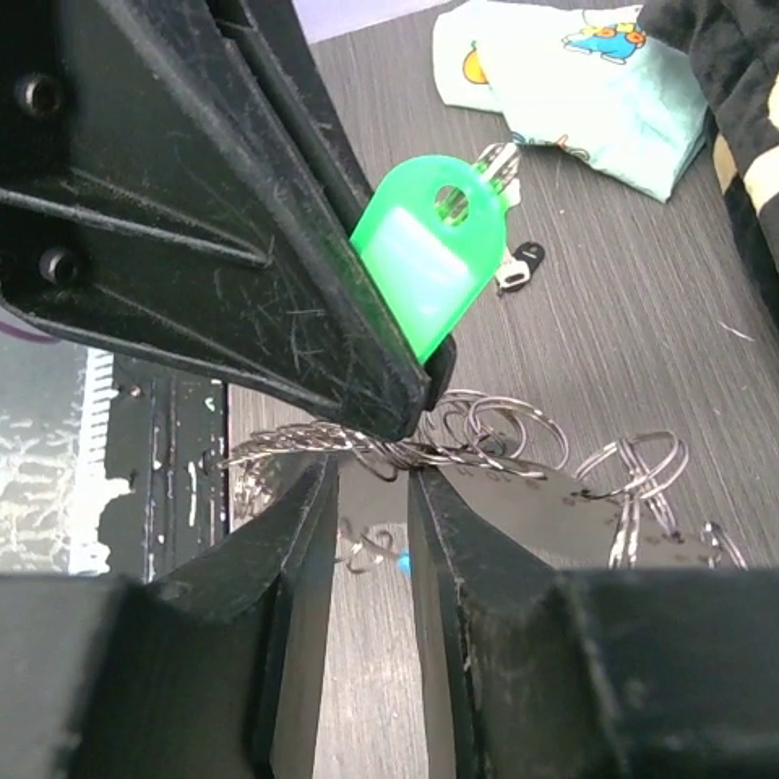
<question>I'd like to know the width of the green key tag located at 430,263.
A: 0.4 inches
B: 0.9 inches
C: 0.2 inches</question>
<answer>B</answer>
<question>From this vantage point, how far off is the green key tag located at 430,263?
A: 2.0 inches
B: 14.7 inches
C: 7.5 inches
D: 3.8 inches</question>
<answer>D</answer>
